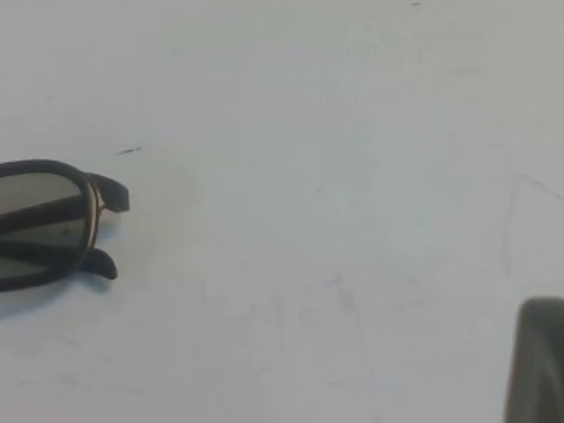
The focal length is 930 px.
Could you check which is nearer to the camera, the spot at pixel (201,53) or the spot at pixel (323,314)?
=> spot at pixel (323,314)
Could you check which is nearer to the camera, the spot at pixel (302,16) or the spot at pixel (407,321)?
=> spot at pixel (407,321)
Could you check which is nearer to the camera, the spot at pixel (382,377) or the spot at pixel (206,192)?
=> spot at pixel (382,377)
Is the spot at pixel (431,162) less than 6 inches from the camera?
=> No
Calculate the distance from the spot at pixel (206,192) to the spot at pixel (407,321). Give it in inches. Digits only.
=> 3.8
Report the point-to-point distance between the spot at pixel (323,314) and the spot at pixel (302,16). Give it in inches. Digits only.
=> 6.8
